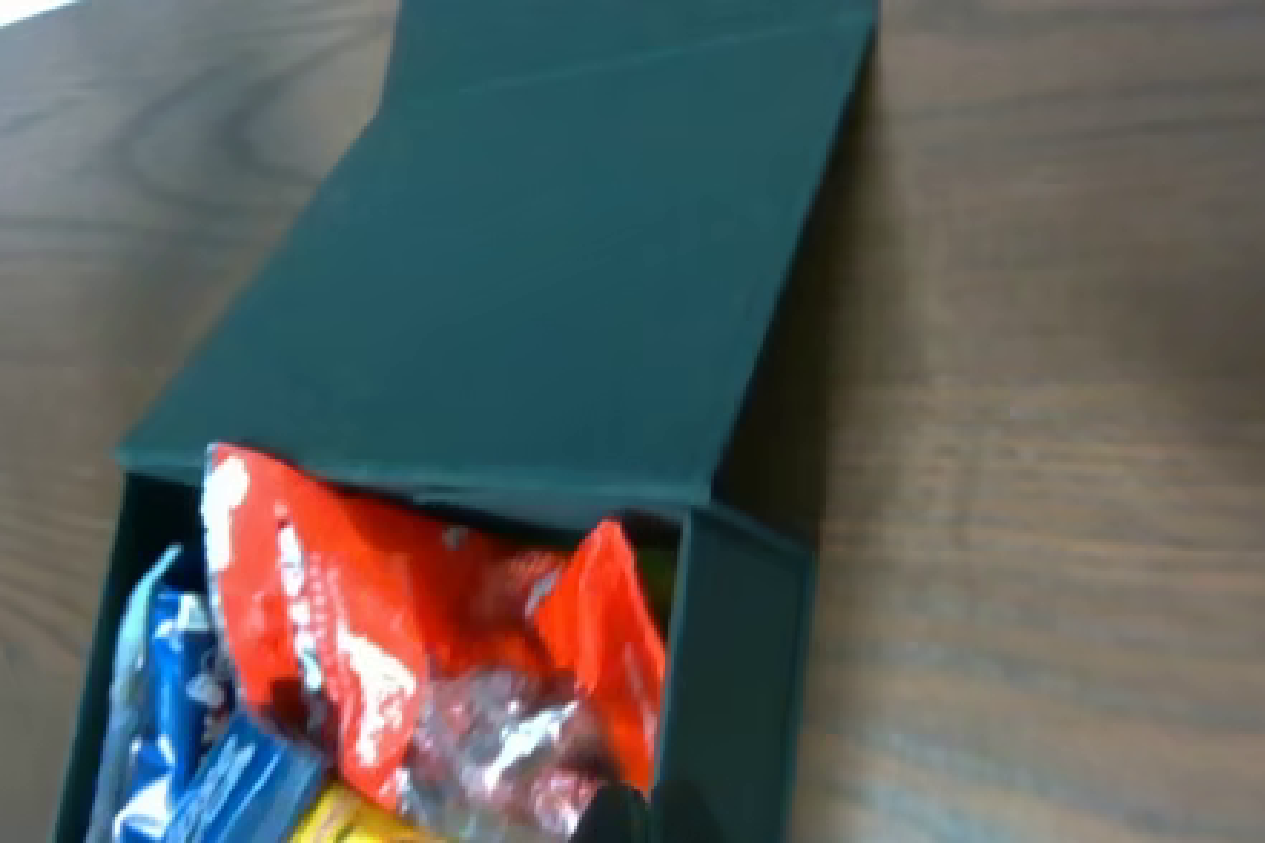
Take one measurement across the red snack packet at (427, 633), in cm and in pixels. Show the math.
True size: about 7.7 cm
Opposite edges: (392, 809), (449, 525)
Apparent size = sqrt((449 - 392)^2 + (809 - 525)^2) = 290 px
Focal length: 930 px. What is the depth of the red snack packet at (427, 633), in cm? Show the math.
Distance from the camera = focal length * true size / apparent size = 930 * 7.7 / 290 = 24.7 cm
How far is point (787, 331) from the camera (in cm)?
27.9
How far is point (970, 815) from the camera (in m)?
0.23
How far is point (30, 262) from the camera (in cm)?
48.6
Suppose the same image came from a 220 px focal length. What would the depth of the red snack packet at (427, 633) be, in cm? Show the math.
Distance from the camera = focal length * true size / apparent size = 220 * 7.7 / 290 = 5.8 cm
